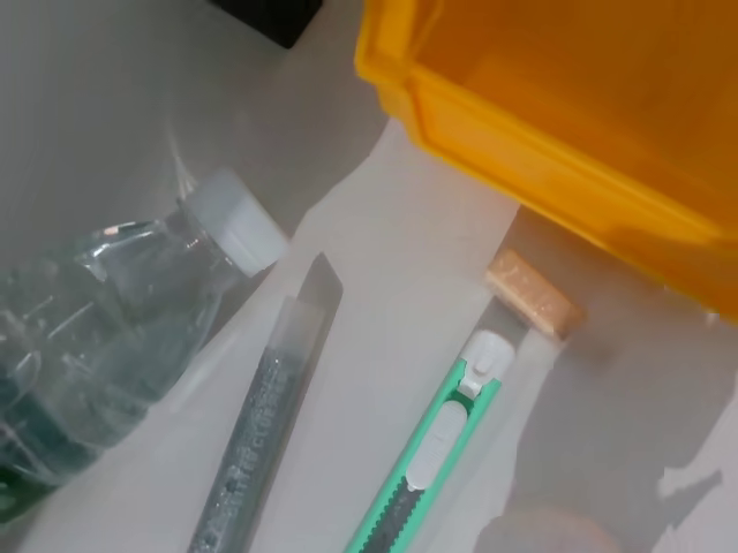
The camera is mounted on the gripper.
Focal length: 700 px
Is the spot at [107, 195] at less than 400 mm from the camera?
Yes
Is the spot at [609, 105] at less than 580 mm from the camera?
Yes
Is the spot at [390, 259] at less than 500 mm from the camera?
Yes
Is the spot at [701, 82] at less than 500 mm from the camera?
Yes
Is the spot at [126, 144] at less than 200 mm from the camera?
No
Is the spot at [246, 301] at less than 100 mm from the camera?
No
